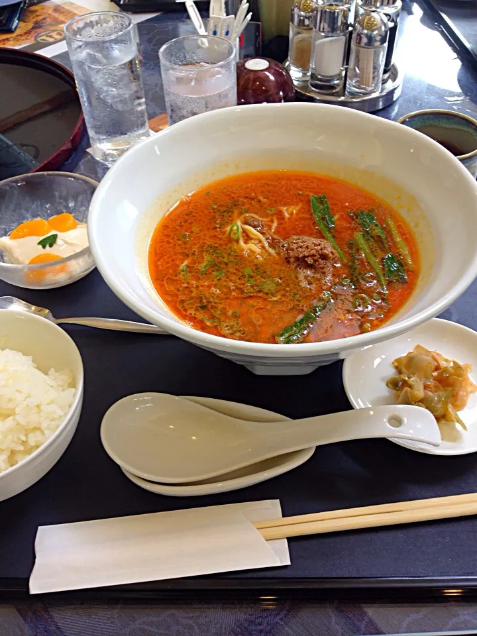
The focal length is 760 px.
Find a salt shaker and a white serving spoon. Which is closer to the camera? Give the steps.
Salt shaker: pixel (367, 53), depth ≈ 66.3 cm
White serving spoon: pixel (233, 440), depth ≈ 43.3 cm
Compare the depths: 43.3 < 66.3
Closer to the camera: white serving spoon
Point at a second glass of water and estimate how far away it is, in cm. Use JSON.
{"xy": [108, 81], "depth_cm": 62.1}
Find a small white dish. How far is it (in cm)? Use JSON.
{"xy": [235, 476], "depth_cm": 42.7}
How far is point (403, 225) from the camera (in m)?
0.512
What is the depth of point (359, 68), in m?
0.676
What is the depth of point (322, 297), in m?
0.486
